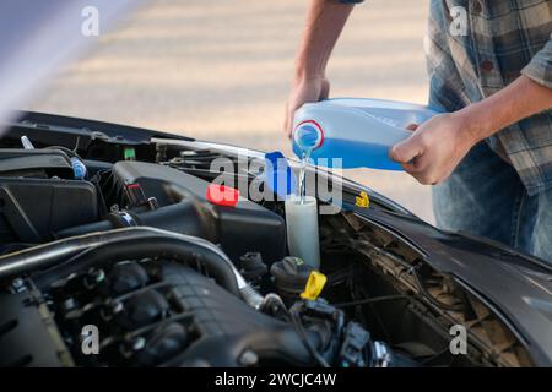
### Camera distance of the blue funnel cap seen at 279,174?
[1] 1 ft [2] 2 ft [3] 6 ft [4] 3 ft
[3]

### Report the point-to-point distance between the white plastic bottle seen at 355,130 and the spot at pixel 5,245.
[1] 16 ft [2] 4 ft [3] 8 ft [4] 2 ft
[4]

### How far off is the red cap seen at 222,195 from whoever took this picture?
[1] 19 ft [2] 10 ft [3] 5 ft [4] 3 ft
[3]

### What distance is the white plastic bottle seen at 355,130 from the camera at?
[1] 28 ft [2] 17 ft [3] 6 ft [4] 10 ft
[3]

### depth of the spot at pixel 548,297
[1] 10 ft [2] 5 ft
[2]

